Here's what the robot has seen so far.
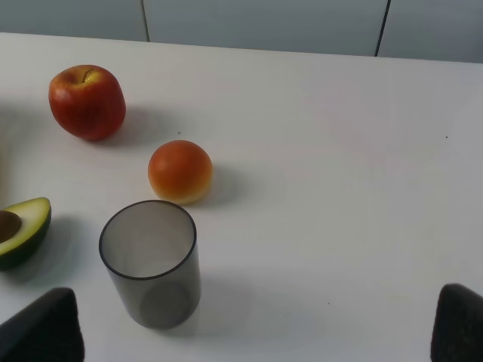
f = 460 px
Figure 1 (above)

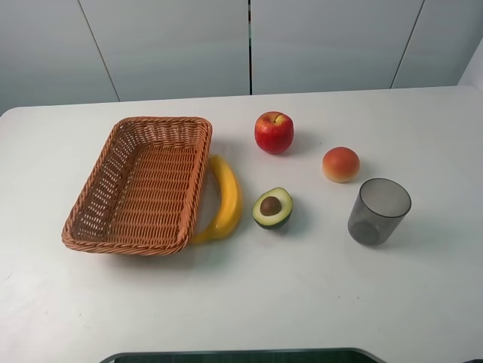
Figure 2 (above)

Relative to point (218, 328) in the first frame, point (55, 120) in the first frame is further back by 0.115 meters.
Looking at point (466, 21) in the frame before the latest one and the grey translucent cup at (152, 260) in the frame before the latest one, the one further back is point (466, 21) in the frame before the latest one.
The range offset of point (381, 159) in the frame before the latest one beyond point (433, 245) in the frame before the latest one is 0.070 meters.
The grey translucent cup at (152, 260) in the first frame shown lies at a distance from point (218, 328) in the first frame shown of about 0.080 meters.
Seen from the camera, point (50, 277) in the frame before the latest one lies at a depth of 0.409 meters.
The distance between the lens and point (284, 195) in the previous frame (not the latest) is 0.475 meters.
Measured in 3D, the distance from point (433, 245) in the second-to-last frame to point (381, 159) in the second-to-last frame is 0.114 meters.
